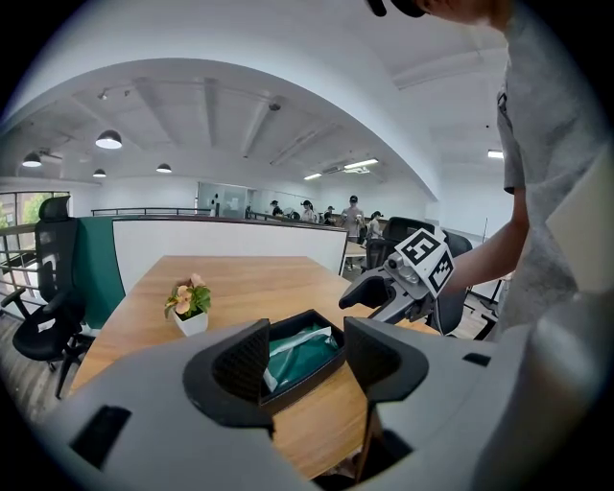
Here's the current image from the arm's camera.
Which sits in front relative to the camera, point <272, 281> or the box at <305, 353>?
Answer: box at <305, 353>
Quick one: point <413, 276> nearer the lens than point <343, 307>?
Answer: yes
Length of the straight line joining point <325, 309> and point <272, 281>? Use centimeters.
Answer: 28.6
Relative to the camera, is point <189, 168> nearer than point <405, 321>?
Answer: no
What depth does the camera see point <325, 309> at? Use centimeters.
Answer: 50.4
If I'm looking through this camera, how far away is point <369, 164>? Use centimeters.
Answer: 377.2
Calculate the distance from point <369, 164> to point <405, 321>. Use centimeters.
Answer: 453.9
